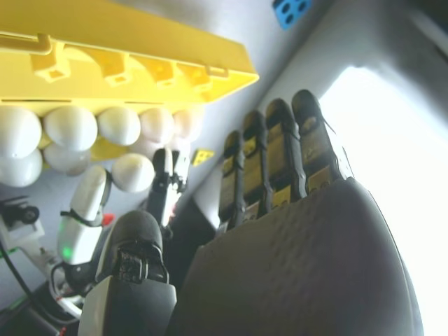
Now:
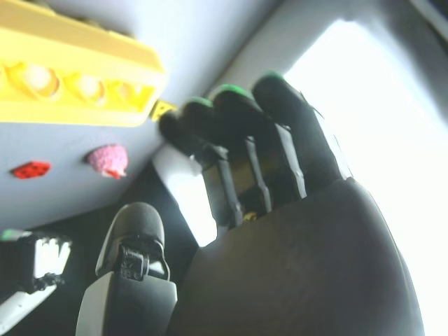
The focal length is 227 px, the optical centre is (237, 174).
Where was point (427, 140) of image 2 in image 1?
out of view
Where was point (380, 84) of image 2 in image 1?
[397, 117]
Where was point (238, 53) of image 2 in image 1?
[262, 102]
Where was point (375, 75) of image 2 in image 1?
[391, 110]
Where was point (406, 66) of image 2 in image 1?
[419, 100]
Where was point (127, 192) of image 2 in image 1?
[173, 227]
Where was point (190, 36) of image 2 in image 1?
[222, 100]
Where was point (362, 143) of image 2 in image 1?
[390, 169]
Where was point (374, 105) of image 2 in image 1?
[395, 136]
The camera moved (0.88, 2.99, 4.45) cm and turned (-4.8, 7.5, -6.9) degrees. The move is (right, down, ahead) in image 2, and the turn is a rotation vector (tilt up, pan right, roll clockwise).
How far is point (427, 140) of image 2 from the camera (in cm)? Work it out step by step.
In image 1: out of view, so can't triangulate
Depth ≈ 24.7 cm
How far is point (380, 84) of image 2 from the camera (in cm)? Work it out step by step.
In image 1: (397, 117)
Lens distortion: small
With the camera's turn undone = (397, 117) rotated by (4.8, -7.5, 6.9) degrees = (365, 119)
Parallax in y = 119 - 84 = 35 px
Pixels from centre = 119 - 174 = -55 px
Depth = (focal length * move down - pixels from centre * move ahead) / parallax = (227 * 2.99 - (-55) * 4.45) / 35 = (678.73 - (-244.75)) / 35 = 923.48 / 35 = 26.4 cm
